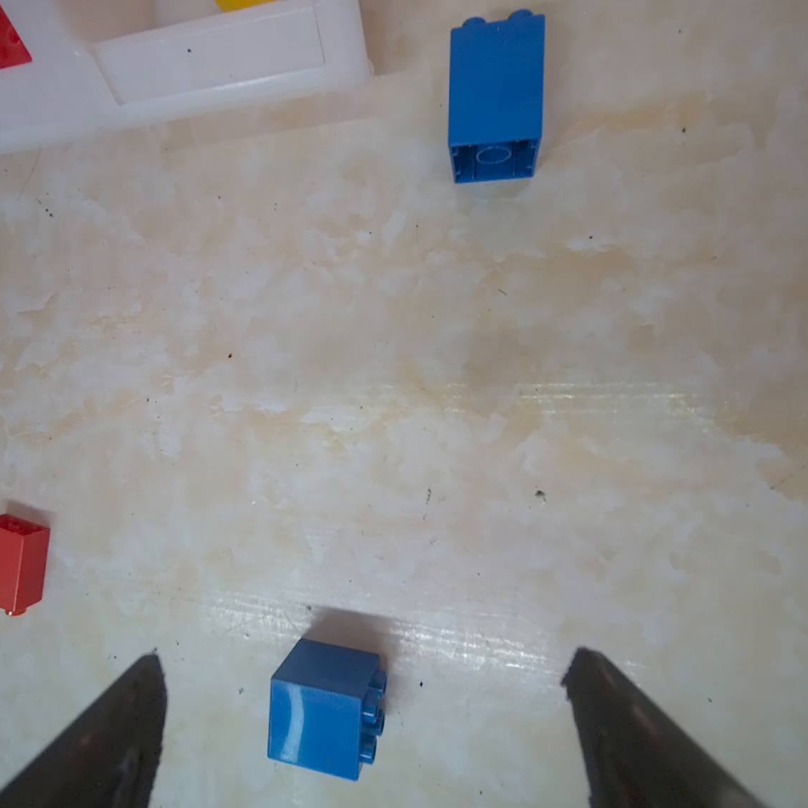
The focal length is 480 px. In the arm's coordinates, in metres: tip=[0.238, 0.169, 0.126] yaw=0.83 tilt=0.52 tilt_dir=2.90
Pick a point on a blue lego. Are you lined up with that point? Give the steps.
Blue lego: at (496, 51)
Going straight down, the gripper lands at: (432, 529)
Gap right in the image ≈ 0.026 m
Gap up in the image ≈ 0.165 m
Image right, in the arm's axes = (cos(yaw), sin(yaw)) = (cos(0.83), sin(0.83)) = (0.675, 0.738)
Image up, in the arm's axes = (-sin(yaw), cos(yaw)) = (-0.738, 0.675)
Move = gap right · image right + gap up · image up = 0.026 · (0.675, 0.738) + 0.165 · (-0.738, 0.675) = (-0.104, 0.131) m
New position = tip + move = (0.238, 0.169) + (-0.104, 0.131) = (0.134, 0.300) m
Distance to move = √((-0.104)² + 0.131²) = 0.167 m
Lined up (within 0.02 m)? 0.167 ≥ 0.02, so no
